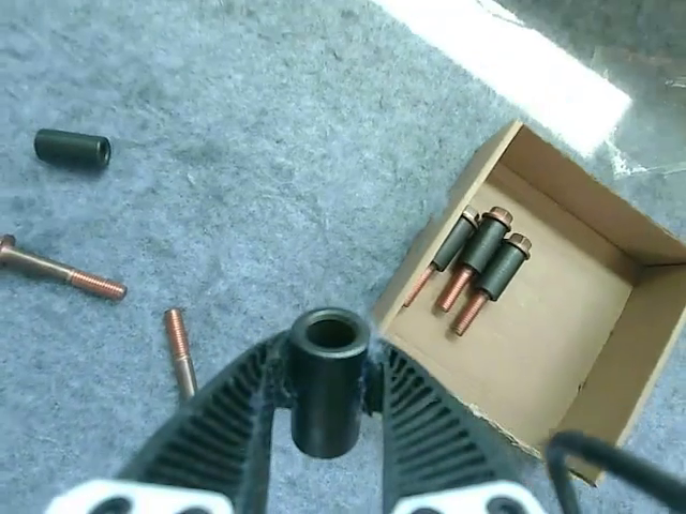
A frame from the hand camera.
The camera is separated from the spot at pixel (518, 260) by 30.4cm.
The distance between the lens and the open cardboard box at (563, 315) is 32.4cm.
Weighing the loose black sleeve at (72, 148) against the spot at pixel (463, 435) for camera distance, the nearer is the spot at pixel (463, 435).
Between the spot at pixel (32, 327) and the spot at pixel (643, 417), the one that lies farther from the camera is the spot at pixel (643, 417).
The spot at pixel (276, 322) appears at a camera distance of 29.3cm.
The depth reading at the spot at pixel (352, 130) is 31.3cm.
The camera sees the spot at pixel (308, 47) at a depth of 31.3cm.
